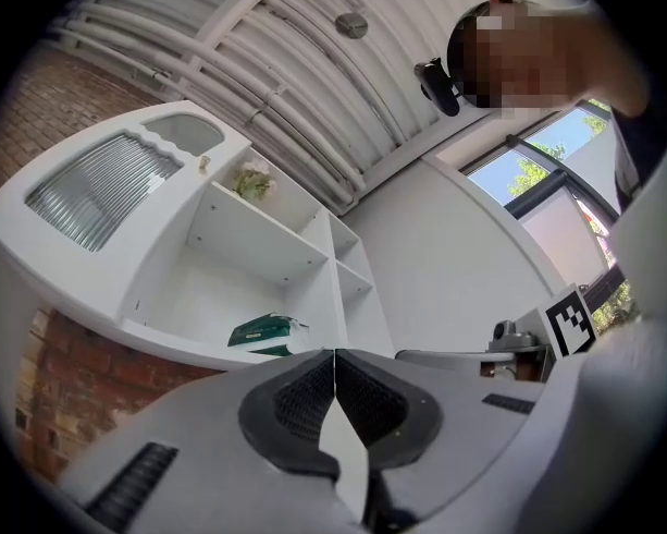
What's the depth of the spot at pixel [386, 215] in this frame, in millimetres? 1399 mm
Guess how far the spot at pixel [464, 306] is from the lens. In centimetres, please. 74.1 cm
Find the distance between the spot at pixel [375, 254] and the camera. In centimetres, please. 131.0 cm
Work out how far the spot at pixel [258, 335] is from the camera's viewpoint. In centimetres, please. 28.7 cm
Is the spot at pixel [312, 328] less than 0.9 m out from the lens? Yep
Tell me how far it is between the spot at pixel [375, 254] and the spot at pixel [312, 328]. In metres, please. 0.981 m
